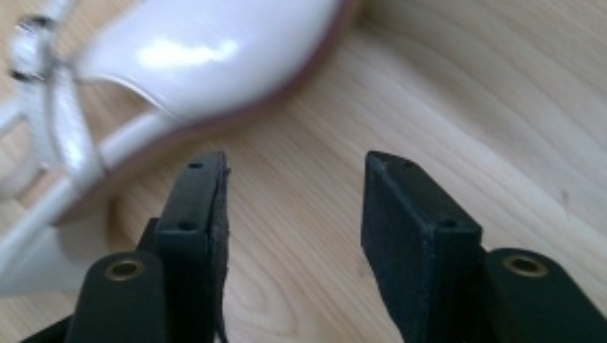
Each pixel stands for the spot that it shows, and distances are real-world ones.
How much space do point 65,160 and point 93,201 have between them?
21 millimetres

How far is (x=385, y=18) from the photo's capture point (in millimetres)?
190

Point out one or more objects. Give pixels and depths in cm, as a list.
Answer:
- thin buckled strap (68, 119): 12.3 cm

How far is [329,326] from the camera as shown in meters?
0.175

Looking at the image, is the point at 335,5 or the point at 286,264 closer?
the point at 335,5

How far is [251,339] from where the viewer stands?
6.91 inches

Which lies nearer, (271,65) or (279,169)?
(271,65)

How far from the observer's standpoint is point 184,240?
0.237 ft

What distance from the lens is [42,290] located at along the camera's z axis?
0.154 metres

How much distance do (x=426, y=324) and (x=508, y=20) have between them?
15.0 cm

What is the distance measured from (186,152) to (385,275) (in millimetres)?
114

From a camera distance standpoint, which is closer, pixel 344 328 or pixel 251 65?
pixel 251 65

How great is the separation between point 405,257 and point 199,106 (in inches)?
2.68

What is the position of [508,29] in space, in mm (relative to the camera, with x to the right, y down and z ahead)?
(79, -55, 187)

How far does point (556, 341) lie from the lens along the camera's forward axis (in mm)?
59

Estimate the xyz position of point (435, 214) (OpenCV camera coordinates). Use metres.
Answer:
(0.021, 0.007, 0.078)

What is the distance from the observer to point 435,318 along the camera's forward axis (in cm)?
7.8

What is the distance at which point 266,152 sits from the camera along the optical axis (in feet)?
0.605
